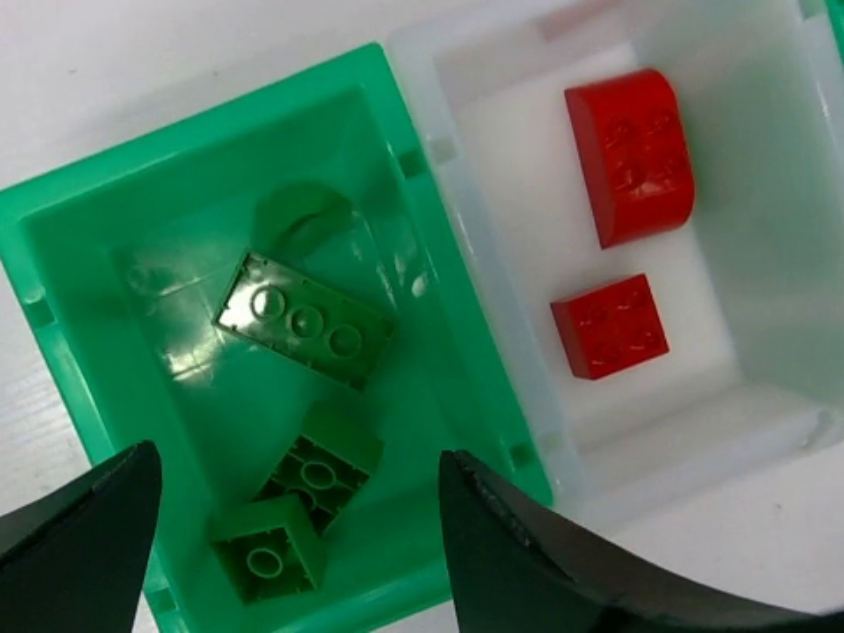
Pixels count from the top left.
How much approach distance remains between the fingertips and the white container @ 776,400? 2.9 inches
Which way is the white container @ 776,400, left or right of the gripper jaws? Right
